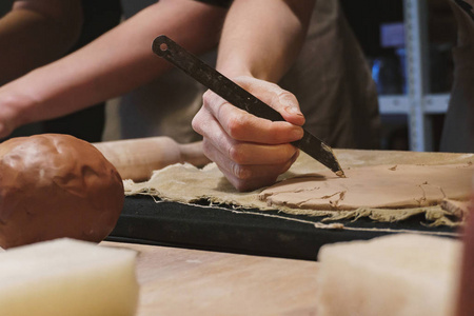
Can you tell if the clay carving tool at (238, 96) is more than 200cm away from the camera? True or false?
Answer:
False.
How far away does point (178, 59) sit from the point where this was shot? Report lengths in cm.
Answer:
80.1cm.
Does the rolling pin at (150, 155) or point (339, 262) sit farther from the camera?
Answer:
The rolling pin at (150, 155).
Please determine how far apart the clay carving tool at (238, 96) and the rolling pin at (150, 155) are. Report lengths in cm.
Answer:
19.1cm.
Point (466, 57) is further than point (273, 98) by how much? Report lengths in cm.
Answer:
24.0cm.
